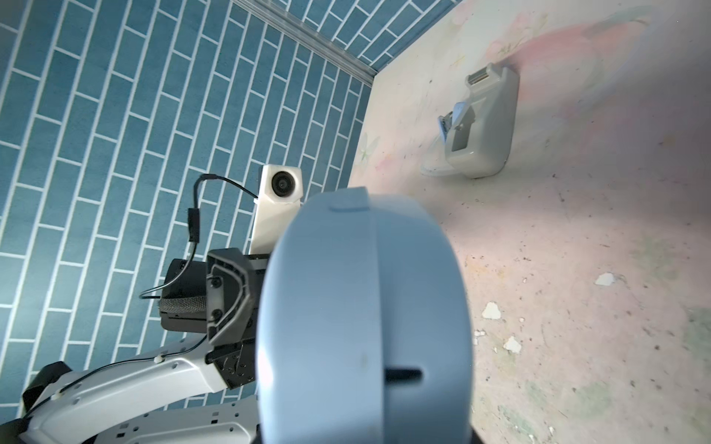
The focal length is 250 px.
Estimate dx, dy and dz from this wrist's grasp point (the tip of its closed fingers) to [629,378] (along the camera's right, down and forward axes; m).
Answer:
(0.191, 0.047, 0.081)

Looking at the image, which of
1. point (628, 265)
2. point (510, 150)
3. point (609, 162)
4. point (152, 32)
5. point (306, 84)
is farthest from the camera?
point (306, 84)

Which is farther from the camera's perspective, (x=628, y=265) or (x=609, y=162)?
(x=609, y=162)

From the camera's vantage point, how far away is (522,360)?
0.23 meters

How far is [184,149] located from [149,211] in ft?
0.49

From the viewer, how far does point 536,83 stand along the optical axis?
285mm

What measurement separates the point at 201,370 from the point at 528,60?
0.50m

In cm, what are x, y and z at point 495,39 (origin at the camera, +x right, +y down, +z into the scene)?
(19.2, -25.2, 35.3)

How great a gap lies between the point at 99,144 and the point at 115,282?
0.27 metres

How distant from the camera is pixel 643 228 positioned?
18.7cm

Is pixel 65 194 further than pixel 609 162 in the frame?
Yes

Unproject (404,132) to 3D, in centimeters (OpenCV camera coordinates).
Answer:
(9.1, -18.2, 50.1)

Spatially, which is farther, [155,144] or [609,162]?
[155,144]

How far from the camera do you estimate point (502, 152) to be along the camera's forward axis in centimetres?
29.0

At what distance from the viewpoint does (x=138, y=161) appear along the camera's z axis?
1.732ft

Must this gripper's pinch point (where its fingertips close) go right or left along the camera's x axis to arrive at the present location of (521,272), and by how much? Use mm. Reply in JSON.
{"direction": "right", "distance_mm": 164}

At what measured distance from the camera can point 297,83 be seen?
2.199 ft

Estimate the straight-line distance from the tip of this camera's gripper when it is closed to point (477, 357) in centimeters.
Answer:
23.2

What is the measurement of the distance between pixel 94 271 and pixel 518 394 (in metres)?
0.75

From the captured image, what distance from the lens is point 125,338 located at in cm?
54.6

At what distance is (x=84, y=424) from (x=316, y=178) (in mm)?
591

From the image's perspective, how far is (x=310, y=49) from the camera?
0.67m

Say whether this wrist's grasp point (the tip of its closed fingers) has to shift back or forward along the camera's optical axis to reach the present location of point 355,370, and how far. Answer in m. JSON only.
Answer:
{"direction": "back", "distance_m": 0.036}

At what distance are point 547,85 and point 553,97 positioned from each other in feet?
0.06

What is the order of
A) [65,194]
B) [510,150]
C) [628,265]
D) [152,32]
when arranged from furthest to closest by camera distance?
1. [152,32]
2. [65,194]
3. [510,150]
4. [628,265]

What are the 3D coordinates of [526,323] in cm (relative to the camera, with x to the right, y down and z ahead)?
(16.0, 8.3, 23.9)

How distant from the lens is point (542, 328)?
22.7cm
